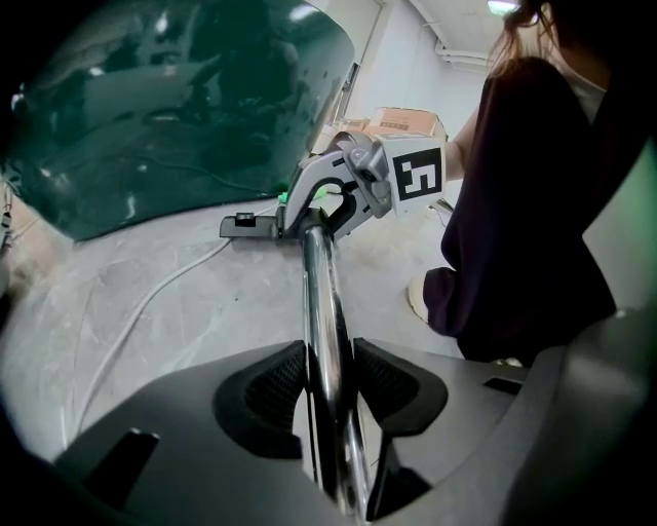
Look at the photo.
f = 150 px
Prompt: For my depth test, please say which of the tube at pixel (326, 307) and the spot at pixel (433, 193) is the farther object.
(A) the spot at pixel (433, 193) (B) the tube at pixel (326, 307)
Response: A

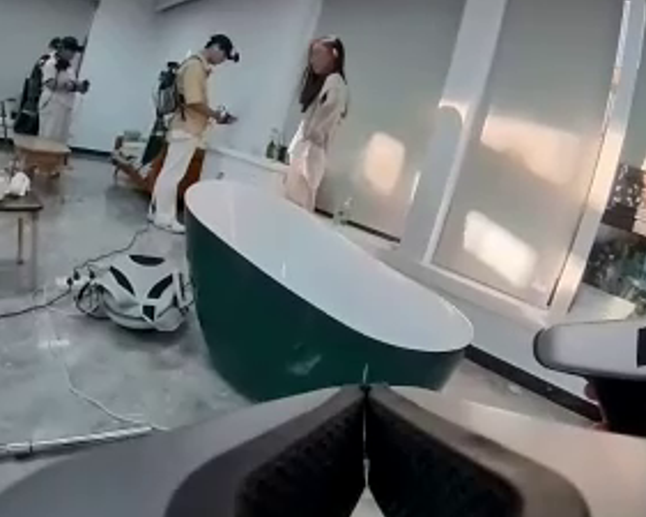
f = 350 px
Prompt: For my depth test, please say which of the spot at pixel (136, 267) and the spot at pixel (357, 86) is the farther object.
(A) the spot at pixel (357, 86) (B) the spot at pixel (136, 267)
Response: A

